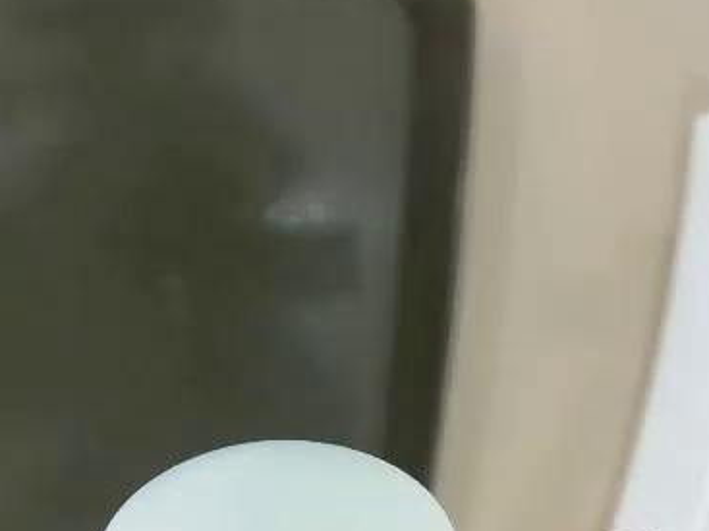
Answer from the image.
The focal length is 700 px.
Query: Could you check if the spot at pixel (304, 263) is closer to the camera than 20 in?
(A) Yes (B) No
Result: (A)
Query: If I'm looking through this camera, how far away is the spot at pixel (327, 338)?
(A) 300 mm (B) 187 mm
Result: (A)
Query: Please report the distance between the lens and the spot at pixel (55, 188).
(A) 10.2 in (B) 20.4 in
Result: (A)
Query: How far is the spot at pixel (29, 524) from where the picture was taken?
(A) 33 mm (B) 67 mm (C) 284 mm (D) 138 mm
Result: (C)
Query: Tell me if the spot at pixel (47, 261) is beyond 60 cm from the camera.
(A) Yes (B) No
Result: (B)
